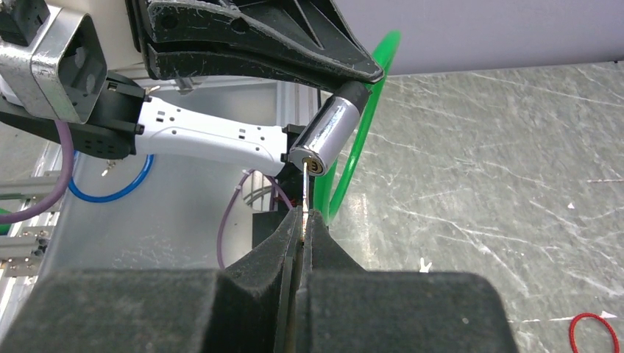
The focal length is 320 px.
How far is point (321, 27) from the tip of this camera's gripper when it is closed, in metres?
0.112

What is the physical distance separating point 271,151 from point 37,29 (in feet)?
1.044

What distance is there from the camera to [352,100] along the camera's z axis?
17.0 centimetres

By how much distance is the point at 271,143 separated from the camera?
1.479 feet

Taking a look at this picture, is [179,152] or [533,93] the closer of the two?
[179,152]

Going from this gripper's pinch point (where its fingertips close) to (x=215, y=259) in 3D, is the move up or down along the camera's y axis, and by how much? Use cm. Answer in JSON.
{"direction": "down", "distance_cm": 12.7}

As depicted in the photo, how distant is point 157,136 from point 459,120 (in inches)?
21.96

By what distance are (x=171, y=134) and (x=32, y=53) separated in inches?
10.70

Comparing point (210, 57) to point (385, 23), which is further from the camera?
point (385, 23)

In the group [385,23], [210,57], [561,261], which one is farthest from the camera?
[385,23]

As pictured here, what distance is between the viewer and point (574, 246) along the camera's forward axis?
20.92 inches

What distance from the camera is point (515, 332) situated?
1.575ft

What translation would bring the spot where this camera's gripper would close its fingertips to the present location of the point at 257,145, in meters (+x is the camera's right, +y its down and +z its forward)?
(-0.077, -0.058, 0.288)

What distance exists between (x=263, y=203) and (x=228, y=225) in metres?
0.073

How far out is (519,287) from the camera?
0.509m

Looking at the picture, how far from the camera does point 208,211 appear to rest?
588 millimetres

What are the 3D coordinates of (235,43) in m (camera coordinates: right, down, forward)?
(-0.044, -0.069, 0.168)

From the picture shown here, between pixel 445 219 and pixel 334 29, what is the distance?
1.519 ft

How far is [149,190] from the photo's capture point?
24.12 inches

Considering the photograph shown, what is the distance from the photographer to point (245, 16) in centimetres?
15.8

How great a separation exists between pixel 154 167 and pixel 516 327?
69.4 centimetres

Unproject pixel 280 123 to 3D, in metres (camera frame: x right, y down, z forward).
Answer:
(-0.077, -0.109, 0.669)

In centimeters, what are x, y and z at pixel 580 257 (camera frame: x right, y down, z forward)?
(43.6, 13.7, 52.3)

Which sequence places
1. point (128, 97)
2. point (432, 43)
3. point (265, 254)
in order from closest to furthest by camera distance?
1. point (265, 254)
2. point (128, 97)
3. point (432, 43)

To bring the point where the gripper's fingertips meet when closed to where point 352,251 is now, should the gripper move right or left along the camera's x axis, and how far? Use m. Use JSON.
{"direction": "right", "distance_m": 0.066}

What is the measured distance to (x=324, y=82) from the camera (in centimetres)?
18.6

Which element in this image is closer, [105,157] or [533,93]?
[105,157]
